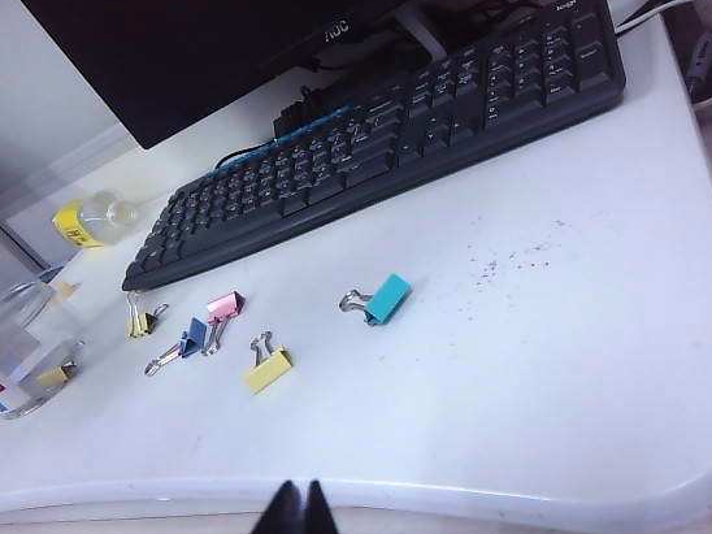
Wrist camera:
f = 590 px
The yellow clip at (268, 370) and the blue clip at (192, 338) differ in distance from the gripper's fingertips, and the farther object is the blue clip.
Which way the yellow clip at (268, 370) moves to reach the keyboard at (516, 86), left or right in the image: right.
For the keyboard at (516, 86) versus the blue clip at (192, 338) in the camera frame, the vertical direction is up.
